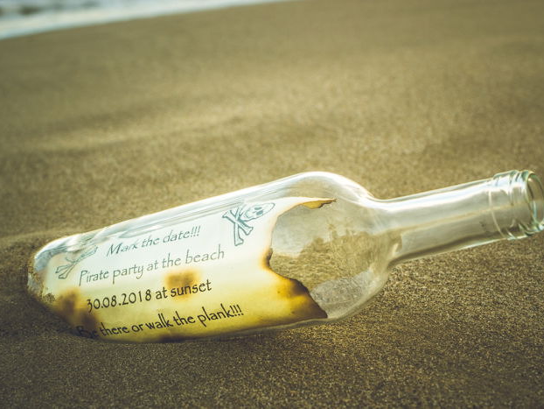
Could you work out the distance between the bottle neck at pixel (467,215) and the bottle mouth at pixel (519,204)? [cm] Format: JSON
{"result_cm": 2.6}
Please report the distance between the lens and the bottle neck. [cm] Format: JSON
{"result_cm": 42.1}
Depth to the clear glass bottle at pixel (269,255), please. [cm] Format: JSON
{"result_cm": 42.3}
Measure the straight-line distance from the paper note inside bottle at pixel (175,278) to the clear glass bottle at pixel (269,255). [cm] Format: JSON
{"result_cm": 4.9}
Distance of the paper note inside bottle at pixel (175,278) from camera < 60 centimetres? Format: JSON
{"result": true}
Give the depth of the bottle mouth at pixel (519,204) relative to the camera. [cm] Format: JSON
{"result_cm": 40.6}
